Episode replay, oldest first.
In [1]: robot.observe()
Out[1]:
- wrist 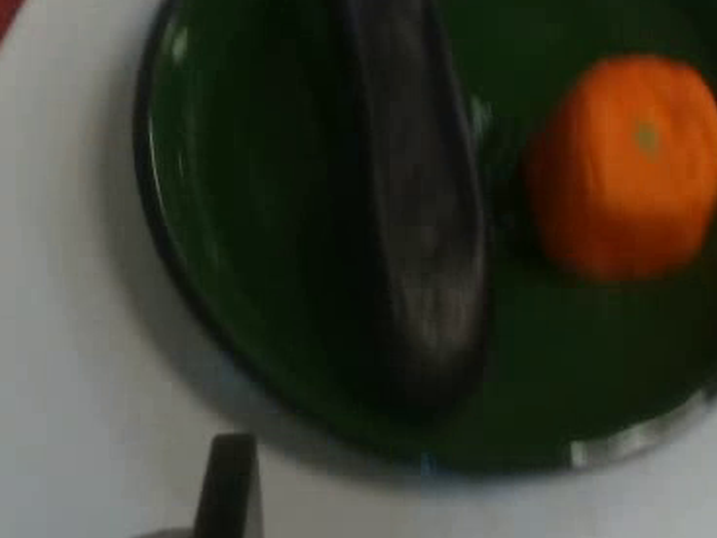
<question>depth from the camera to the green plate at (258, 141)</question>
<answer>~40.2 centimetres</answer>
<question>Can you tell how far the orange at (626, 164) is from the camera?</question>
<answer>~37.3 centimetres</answer>
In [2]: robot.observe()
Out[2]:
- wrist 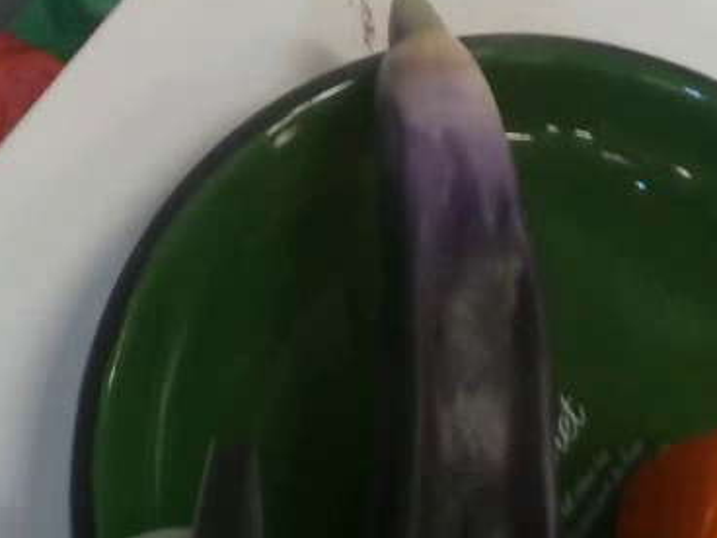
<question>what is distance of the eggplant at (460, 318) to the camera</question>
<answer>~26.7 centimetres</answer>
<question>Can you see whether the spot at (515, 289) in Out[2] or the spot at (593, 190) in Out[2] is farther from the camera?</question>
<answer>the spot at (593, 190) in Out[2]</answer>
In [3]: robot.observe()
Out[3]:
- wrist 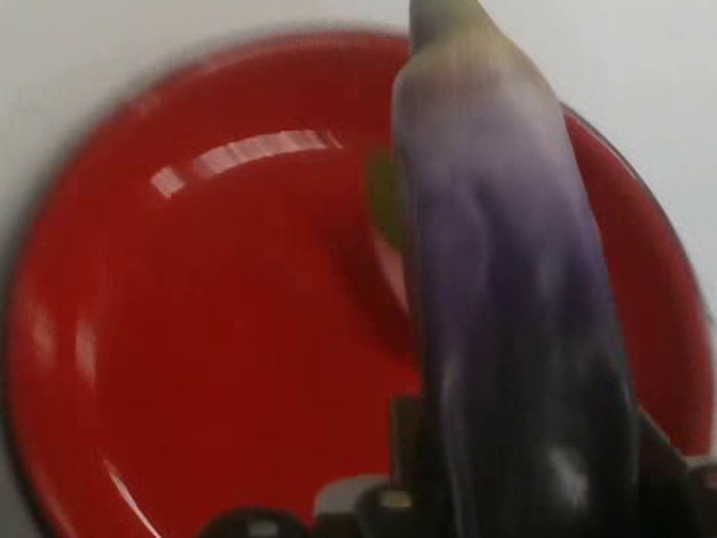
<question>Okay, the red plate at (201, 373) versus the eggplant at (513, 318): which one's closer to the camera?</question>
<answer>the eggplant</answer>
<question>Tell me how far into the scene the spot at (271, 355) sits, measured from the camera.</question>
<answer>~41.2 centimetres</answer>
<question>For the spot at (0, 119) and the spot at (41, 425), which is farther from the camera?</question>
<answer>the spot at (0, 119)</answer>
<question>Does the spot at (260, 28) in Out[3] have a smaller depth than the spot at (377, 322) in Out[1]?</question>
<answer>no</answer>
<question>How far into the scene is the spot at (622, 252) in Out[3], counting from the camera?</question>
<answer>~44.7 centimetres</answer>
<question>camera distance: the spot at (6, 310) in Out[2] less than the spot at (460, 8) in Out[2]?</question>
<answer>yes</answer>
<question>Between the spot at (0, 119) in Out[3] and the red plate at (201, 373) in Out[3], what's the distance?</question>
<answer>~11.9 centimetres</answer>
